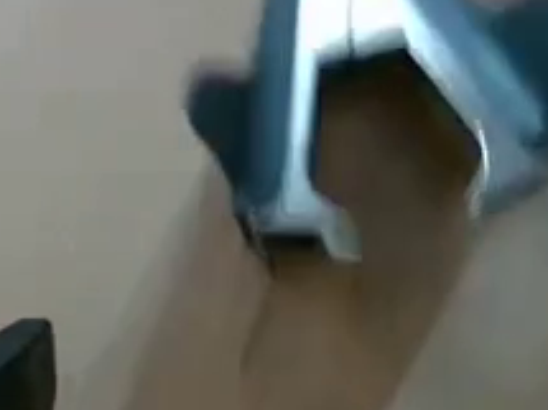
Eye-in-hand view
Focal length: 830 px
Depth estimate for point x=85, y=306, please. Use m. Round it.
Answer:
about 0.13 m
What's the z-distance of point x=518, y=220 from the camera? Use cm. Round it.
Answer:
about 13 cm
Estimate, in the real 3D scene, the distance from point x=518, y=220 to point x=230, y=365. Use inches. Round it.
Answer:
about 2 in
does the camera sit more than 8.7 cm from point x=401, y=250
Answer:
yes
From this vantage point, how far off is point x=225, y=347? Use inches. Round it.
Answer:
about 5 in
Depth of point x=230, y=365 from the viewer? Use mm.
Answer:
about 130 mm
